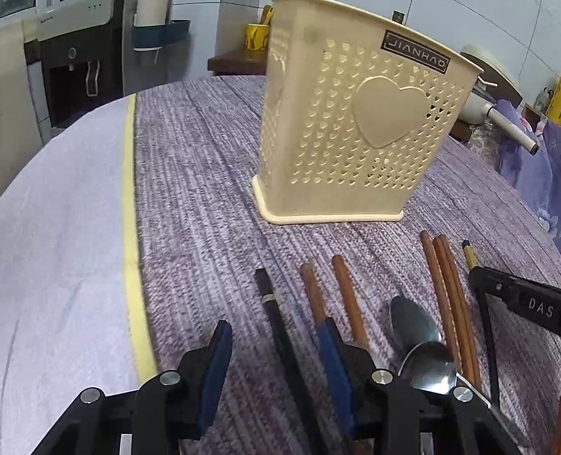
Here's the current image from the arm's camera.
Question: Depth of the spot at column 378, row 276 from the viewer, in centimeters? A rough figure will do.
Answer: 18 cm.

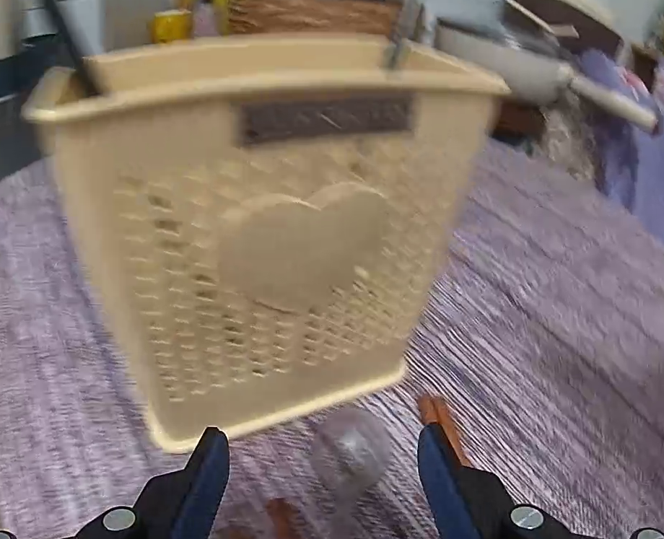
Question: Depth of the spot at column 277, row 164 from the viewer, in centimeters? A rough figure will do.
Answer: 12 cm.

